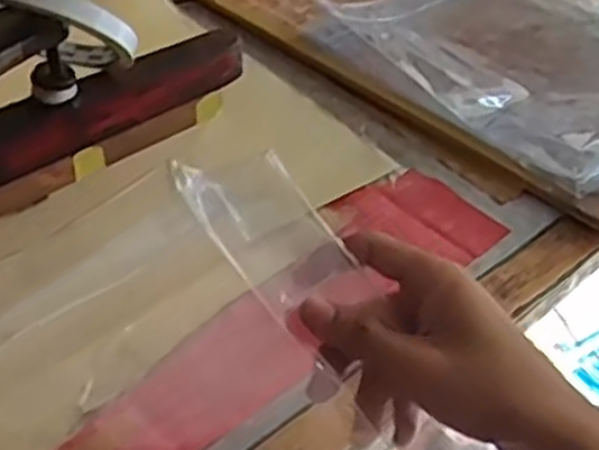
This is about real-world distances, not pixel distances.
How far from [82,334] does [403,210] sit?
22.2 centimetres

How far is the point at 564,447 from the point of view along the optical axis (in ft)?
1.17

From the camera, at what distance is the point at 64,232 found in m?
0.56

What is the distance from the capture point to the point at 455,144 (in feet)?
2.01

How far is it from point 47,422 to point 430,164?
0.31 metres

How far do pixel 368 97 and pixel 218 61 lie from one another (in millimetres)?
146

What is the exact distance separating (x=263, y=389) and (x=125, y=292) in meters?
0.10

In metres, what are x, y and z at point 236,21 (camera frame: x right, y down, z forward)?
(-0.053, -0.171, 0.729)

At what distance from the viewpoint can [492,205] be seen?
0.58m

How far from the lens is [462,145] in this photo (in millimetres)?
610

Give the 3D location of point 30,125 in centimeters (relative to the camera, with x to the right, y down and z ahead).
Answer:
(-15.0, -5.6, 49.1)

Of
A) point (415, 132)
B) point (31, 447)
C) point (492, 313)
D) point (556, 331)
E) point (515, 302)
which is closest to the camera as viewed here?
point (492, 313)

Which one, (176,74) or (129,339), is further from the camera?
(176,74)

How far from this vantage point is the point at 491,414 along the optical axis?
35.7 centimetres

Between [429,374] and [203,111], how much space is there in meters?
0.29

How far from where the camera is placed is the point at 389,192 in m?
0.58

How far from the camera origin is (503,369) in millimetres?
363

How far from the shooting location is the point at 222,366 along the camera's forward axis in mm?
459

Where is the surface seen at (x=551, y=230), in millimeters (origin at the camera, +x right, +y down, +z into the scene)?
(171, 4, 567)

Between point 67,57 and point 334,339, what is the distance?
0.848 ft

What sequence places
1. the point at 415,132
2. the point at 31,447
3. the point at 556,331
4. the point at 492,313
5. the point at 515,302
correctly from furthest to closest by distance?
the point at 556,331
the point at 415,132
the point at 515,302
the point at 31,447
the point at 492,313

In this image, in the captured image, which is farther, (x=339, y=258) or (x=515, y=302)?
(x=515, y=302)

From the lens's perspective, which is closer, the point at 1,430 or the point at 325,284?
the point at 325,284
